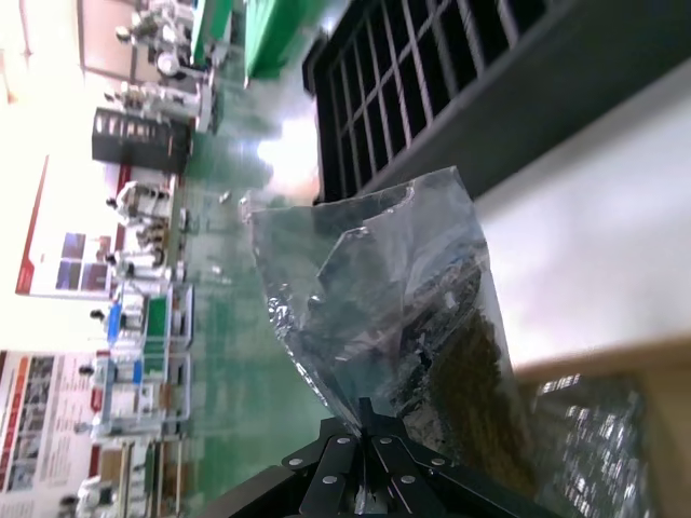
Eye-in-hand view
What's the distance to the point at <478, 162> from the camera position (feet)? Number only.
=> 1.6
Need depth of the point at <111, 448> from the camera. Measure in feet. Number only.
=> 18.8
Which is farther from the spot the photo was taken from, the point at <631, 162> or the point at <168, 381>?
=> point at <168, 381>
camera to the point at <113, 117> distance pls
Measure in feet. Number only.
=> 21.4
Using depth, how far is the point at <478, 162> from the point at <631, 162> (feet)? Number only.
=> 0.5
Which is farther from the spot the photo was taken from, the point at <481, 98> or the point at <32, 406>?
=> point at <32, 406>
